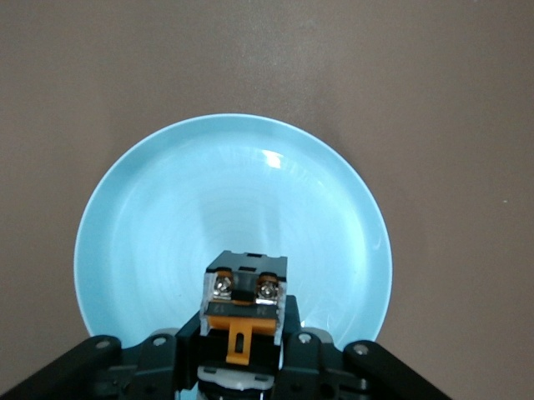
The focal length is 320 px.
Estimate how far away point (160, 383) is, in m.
0.087
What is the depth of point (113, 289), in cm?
20.1
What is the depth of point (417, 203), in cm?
20.2
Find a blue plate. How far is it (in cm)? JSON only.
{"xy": [214, 183], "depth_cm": 19.8}
